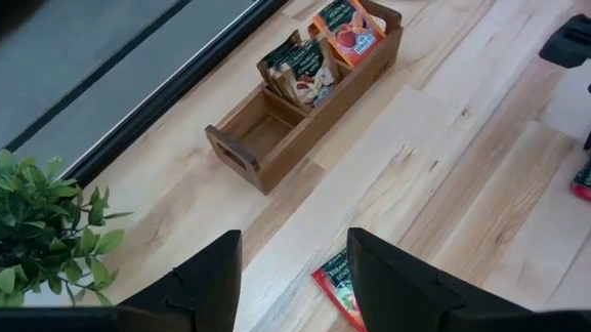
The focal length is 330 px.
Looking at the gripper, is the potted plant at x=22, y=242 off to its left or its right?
left
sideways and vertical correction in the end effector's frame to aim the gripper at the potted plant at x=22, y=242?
0.209 m to the left, 0.077 m down
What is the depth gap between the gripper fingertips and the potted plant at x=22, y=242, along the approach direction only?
about 0.138 m
